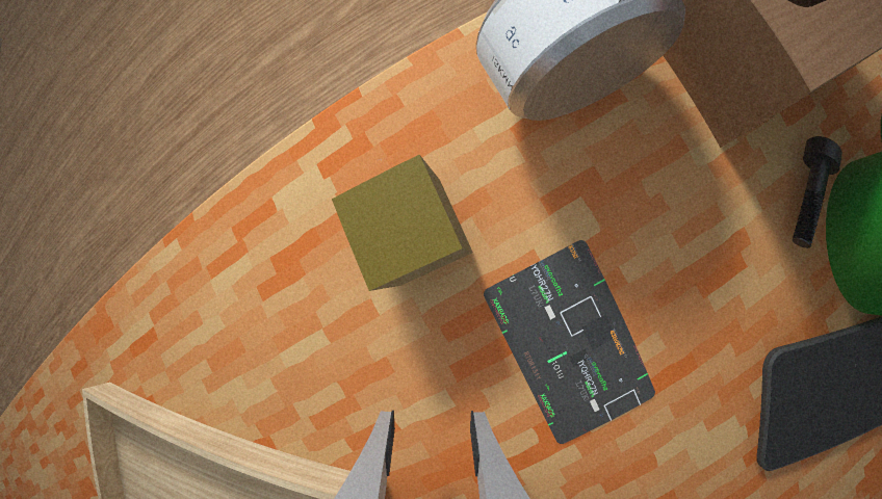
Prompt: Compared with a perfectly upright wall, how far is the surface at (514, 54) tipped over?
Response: 33 degrees

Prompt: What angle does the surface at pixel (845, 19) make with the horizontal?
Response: 0 degrees

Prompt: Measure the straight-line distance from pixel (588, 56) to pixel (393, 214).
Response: 9.0 cm

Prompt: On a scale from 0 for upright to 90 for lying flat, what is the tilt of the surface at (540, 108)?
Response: 0 degrees

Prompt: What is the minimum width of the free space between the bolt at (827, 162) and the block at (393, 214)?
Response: 16.5 cm

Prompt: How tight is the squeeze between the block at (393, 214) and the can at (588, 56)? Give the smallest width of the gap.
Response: 3.9 cm

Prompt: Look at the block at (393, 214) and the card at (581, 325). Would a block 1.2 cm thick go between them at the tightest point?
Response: yep

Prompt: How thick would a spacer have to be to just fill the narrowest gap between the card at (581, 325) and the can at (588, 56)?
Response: 5.7 cm

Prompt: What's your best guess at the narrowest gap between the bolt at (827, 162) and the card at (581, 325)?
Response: 10.1 cm

